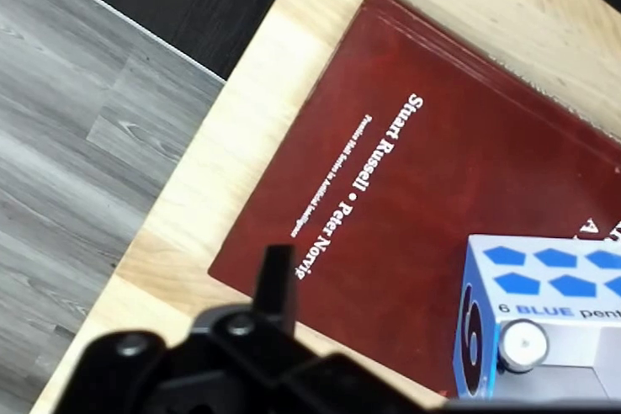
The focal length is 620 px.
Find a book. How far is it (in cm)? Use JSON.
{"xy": [432, 156], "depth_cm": 35.0}
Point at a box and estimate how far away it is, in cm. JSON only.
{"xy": [556, 290], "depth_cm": 30.7}
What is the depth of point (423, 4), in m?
0.358
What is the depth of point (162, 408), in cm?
10.7
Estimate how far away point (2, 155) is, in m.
1.330
